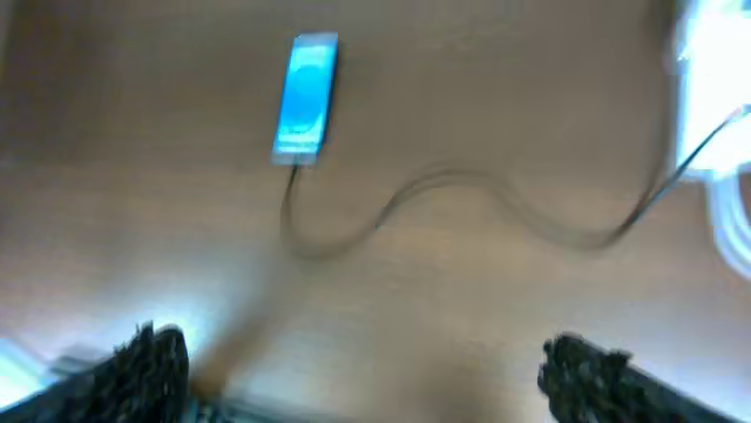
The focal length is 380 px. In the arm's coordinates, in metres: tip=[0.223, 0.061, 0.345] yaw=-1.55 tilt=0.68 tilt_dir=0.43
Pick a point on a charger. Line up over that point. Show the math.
Charger: pixel (640, 212)
Where the gripper would land: (470, 297)
Offset right in the image ≈ 0.175 m
Offset up in the image ≈ 0.087 m
Image right, in the arm's axes = (cos(yaw), sin(yaw)) = (cos(-1.55), sin(-1.55)) = (0.021, -1.000)
Image up, in the arm's axes = (-sin(yaw), cos(yaw)) = (1.000, 0.021)
Move = offset right × image right + offset up × image up = 0.175 × (0.021, -1.000) + 0.087 × (1.000, 0.021) = (0.091, -0.173) m
New position = tip + move = (0.223, 0.061) + (0.091, -0.173) = (0.314, -0.112) m
Length of the move = √(0.091² + (-0.173)²) = 0.195 m
Lined up to begin with (within 0.02 m)? 0.195 ≥ 0.02, so no
